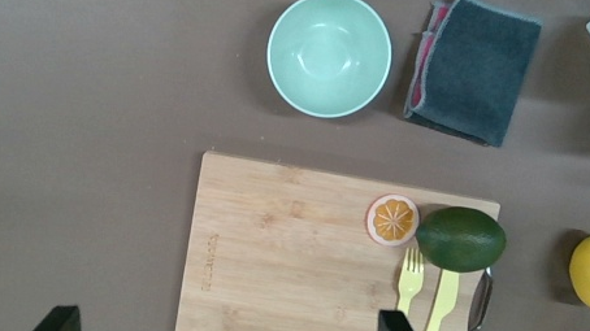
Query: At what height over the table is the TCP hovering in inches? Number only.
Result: 15.5
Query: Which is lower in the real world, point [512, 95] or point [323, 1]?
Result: point [512, 95]
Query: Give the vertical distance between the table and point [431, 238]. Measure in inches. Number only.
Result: 2.3
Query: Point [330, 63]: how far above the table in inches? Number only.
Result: 0.6
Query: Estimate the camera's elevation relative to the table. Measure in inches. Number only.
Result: 21.5
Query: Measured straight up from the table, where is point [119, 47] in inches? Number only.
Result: 0.0
